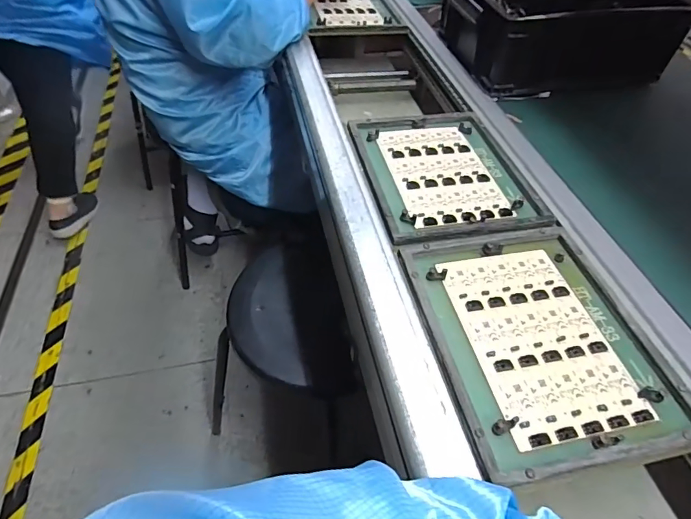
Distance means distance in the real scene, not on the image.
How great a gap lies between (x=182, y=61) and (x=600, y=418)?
905mm

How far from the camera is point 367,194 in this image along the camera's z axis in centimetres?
53.0

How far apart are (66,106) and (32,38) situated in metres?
0.232

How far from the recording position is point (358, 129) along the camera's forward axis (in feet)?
2.014

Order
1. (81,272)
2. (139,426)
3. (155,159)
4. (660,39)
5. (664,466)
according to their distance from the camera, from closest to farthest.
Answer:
(664,466) < (660,39) < (139,426) < (81,272) < (155,159)

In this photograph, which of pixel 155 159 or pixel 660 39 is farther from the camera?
pixel 155 159

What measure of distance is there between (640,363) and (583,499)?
14.4 cm

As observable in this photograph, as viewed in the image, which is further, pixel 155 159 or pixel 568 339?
pixel 155 159

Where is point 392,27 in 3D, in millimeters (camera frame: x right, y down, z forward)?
(93, -458, 855)

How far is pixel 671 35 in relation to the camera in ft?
2.187

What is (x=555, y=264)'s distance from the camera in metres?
0.480

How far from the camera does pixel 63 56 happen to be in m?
1.246

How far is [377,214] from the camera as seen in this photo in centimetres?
50.7

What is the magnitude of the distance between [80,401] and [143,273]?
0.400 m

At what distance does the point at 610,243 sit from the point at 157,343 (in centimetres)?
109.8

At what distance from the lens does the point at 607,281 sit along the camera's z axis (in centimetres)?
46.2

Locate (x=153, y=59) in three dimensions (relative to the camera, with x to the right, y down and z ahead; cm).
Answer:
(-37.9, -39.6, 86.5)

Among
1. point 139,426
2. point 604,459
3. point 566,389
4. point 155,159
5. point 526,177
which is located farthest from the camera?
point 155,159

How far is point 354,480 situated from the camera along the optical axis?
0.951ft

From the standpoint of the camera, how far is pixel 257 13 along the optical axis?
2.374 feet

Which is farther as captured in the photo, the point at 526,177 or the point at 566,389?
the point at 526,177

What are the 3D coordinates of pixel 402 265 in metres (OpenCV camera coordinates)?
(0.060, 0.005, 0.460)

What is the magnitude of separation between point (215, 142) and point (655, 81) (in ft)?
2.712
